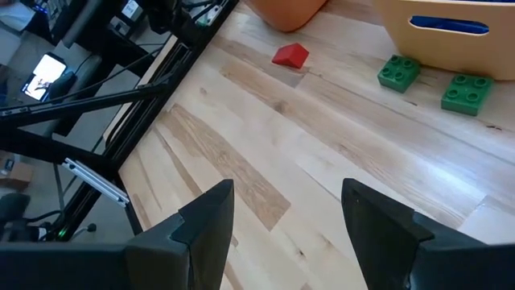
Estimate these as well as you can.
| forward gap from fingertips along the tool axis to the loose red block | 339 millimetres |
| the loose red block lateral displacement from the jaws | right by 34 millimetres |
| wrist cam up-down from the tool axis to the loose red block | up by 47 millimetres |
